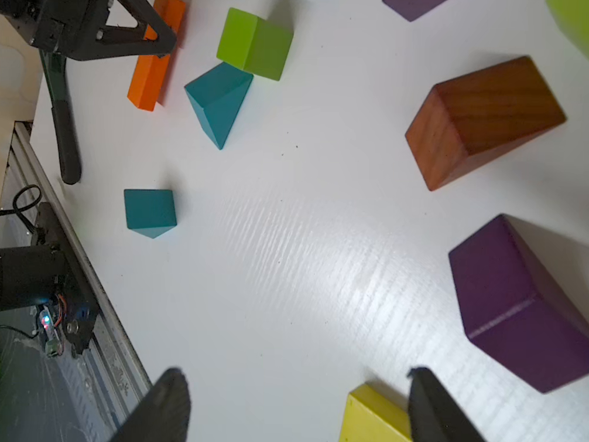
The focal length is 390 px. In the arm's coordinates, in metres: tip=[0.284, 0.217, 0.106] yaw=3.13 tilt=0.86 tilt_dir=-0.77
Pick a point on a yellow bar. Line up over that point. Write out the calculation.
Yellow bar: pixel (375, 439)
Going straight down, the gripper lands at: (444, 310)
Error right in the picture ≈ -0.027 m
Error up in the picture ≈ -0.055 m
Picture right, in the arm's axes = (cos(yaw), sin(yaw)) = (cos(3.13), sin(3.13)) = (-1.000, 0.012)
Picture up, in the arm's axes = (-sin(yaw), cos(yaw)) = (-0.012, -1.000)
Move = error right × picture right + error up × picture up = -0.027 × (-1.000, 0.012) + (-0.055) × (-0.012, -1.000) = (0.028, 0.055) m
New position = tip + move = (0.284, 0.217) + (0.028, 0.055) = (0.312, 0.272) m
Length of the move = √(0.028² + 0.055²) = 0.062 m
Lined up before the move (within 0.02 m)? 0.062 ≥ 0.02, so no
